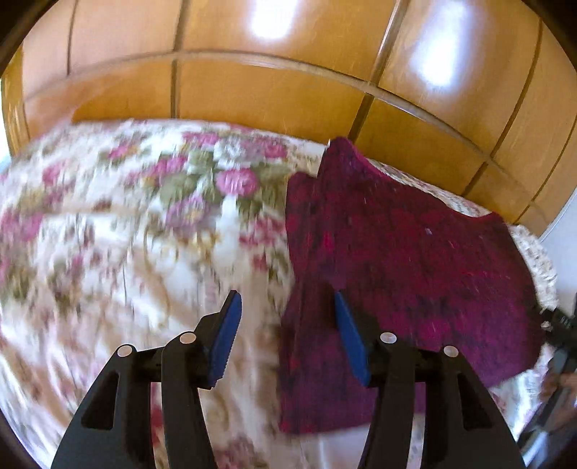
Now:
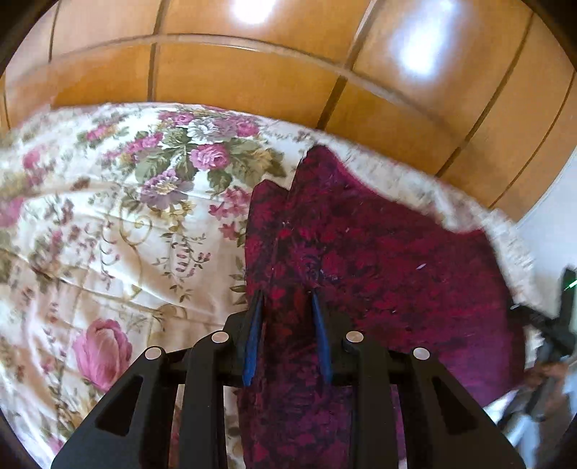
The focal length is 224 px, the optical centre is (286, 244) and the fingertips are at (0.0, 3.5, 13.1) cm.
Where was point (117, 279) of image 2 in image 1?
[142, 310]
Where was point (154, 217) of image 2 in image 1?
[180, 246]
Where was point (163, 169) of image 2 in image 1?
[190, 194]
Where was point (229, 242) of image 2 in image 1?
[260, 275]
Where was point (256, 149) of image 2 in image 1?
[286, 174]
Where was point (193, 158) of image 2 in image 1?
[220, 183]
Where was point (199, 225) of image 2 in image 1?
[229, 257]
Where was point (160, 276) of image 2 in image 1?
[188, 310]
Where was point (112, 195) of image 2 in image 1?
[135, 221]
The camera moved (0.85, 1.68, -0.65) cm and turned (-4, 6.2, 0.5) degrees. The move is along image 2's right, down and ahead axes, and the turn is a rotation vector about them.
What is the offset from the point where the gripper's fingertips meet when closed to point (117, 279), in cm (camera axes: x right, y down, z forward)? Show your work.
Same point in image 1: (142, 310)
Lens distortion: too large to triangulate
Depth ≈ 14.6 cm
Right of the camera ≈ -14.2 cm
Down from the camera ≈ 2.9 cm
From the fingertips = (right, down, depth) − fingertips = (-14.2, 2.9, 14.6) − (0.0, 3.5, 13.1) = (-14.2, -0.6, 1.5) cm
If I closed now, would that point be between the fingertips? no
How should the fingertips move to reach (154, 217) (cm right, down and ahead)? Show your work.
Same point in image 1: (180, 246)
Lens distortion: too large to triangulate
Depth ≈ 19.4 cm
Right of the camera ≈ -13.3 cm
Down from the camera ≈ -2.7 cm
From the fingertips = (right, down, depth) − fingertips = (-13.3, -2.7, 19.4) − (0.0, 3.5, 13.1) = (-13.3, -6.2, 6.3) cm
If I closed now, would that point be between the fingertips? no
